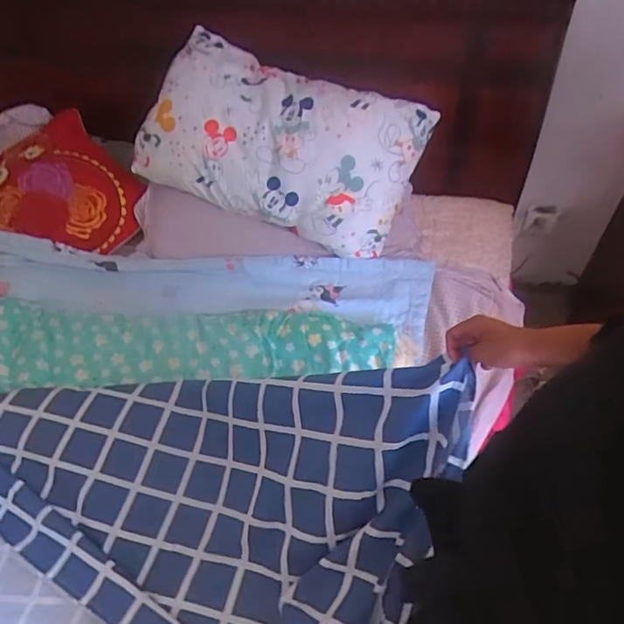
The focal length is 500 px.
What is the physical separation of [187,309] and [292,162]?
1.380 ft

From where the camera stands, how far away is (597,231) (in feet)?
4.891

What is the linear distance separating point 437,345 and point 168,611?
2.340ft

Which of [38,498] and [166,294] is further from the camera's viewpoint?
[166,294]

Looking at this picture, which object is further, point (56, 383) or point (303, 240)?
point (303, 240)

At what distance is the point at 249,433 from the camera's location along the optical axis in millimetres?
851

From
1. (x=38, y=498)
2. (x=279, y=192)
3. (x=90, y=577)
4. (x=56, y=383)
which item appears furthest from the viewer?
(x=279, y=192)

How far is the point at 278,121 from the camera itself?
1096 millimetres

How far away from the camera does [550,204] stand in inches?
55.65

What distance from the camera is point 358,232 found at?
3.810ft

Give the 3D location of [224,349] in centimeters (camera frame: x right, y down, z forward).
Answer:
(-18.0, 7.6, 103.1)

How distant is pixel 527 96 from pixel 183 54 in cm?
75.8

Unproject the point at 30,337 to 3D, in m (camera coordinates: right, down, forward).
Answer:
(-0.608, 0.056, 1.086)

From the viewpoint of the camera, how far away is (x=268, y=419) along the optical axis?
2.707 ft

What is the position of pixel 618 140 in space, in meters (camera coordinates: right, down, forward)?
(0.762, -0.427, 1.254)

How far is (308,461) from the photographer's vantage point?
759 mm

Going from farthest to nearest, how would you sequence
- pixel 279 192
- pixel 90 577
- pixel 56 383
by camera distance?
pixel 279 192
pixel 56 383
pixel 90 577

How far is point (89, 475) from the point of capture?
0.893 metres

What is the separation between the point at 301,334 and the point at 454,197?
59.0 cm

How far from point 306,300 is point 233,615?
0.624m

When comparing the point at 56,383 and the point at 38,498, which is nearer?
the point at 38,498

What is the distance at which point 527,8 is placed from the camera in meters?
0.980

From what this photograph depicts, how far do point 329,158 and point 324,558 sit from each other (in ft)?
2.579
